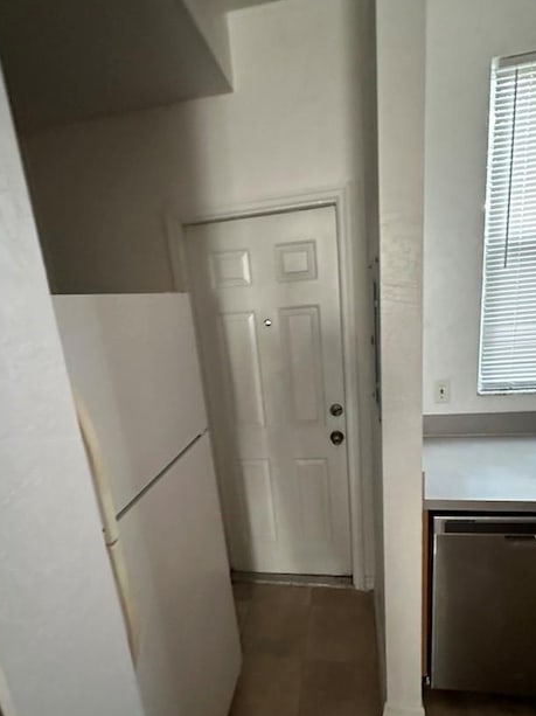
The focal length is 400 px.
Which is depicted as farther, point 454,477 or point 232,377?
point 232,377

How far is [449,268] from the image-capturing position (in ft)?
6.13

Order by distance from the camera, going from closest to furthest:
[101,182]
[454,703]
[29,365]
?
[29,365]
[454,703]
[101,182]

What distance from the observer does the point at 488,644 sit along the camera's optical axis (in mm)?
1329

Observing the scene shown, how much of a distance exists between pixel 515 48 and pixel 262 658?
278 centimetres

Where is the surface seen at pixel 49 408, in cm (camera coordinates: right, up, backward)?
(-32, -8, -59)

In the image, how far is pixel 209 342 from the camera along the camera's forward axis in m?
2.12

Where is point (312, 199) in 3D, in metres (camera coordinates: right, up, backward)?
(0.20, 0.69, -1.90)

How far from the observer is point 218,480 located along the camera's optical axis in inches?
87.6

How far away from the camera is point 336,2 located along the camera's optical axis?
5.90 ft

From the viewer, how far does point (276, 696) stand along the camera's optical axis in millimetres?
1519

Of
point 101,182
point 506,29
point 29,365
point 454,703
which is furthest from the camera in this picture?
point 101,182

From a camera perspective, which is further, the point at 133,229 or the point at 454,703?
the point at 133,229

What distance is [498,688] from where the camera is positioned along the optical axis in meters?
1.35

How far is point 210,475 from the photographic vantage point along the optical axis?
144cm

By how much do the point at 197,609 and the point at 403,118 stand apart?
1542mm

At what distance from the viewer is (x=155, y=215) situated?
206 centimetres

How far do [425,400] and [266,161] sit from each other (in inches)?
52.5

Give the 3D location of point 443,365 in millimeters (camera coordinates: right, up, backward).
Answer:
(836, -50, -1926)

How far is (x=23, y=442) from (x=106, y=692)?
47 centimetres

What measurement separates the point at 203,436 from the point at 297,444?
2.66 ft

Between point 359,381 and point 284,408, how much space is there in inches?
16.1

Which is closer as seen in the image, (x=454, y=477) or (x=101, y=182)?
(x=454, y=477)
